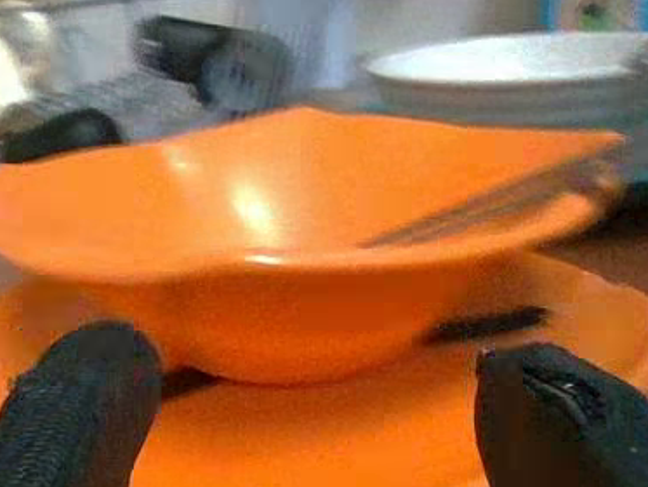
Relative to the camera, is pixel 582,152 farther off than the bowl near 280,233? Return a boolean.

false

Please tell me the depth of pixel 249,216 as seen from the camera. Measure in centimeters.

Its depth is about 29.9 cm.

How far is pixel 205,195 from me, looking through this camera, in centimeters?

That's 29.9 cm.

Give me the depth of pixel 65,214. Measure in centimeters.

It's about 24.3 cm away.

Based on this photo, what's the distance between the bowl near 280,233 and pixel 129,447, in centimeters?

approx 21.2 cm

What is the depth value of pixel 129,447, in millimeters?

I'd say 86 mm.

